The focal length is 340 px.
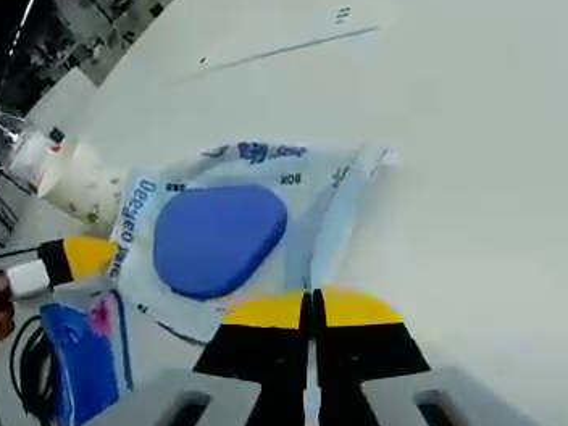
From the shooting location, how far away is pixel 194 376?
6.8 centimetres

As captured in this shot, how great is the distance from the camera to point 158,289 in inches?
8.33

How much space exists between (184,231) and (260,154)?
0.231ft

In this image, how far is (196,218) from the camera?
0.21 meters

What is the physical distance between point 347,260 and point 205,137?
0.597 ft

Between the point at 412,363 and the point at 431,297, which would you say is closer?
the point at 412,363

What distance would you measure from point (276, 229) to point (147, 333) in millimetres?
120

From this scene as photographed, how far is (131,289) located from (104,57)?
5.01 meters

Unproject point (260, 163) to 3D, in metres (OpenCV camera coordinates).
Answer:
(-0.014, -0.030, 0.209)

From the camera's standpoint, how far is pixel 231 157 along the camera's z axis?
0.744ft

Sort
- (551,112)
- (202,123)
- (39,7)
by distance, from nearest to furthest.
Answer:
(551,112)
(202,123)
(39,7)

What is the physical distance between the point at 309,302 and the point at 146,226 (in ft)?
0.59

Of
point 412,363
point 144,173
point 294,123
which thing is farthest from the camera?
point 144,173

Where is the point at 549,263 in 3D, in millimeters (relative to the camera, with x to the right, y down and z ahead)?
(101, 26, 103)

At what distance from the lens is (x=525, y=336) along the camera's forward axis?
0.321 feet

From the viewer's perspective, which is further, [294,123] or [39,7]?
[39,7]

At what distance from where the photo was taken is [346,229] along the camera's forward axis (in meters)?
0.16

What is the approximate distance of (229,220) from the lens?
19.7 cm

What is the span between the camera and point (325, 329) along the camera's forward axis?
90 mm

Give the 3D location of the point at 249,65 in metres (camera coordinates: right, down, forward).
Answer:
(-0.036, -0.143, 0.311)

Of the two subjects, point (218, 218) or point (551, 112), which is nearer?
point (551, 112)

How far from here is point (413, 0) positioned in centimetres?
22.0

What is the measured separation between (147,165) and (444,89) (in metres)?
0.28
